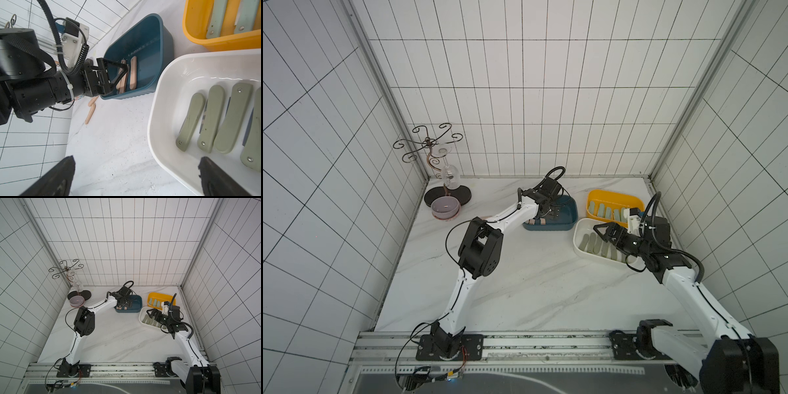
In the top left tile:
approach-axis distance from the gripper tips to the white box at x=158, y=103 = 131 mm
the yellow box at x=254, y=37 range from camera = 141 mm
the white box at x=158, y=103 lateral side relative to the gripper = right
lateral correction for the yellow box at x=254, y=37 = 131 mm to the right
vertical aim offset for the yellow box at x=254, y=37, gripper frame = 75 mm up
